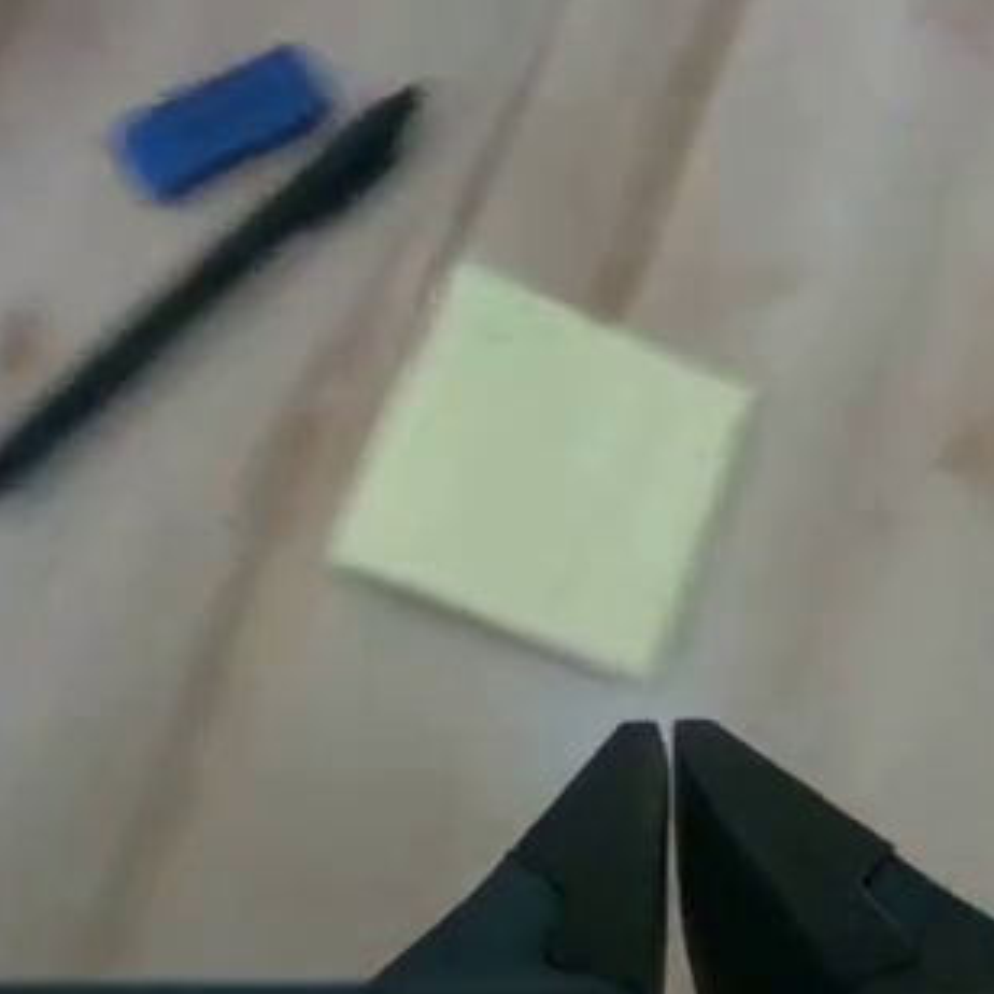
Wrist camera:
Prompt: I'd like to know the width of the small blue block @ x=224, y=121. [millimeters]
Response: Something like 22 mm.

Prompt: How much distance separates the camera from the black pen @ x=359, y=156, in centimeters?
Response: Roughly 24.7 cm.

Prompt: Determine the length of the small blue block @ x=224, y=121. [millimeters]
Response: 49 mm.

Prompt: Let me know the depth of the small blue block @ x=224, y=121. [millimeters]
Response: Roughly 243 mm.

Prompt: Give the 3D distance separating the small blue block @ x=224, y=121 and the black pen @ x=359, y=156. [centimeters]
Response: It's about 3.2 cm.

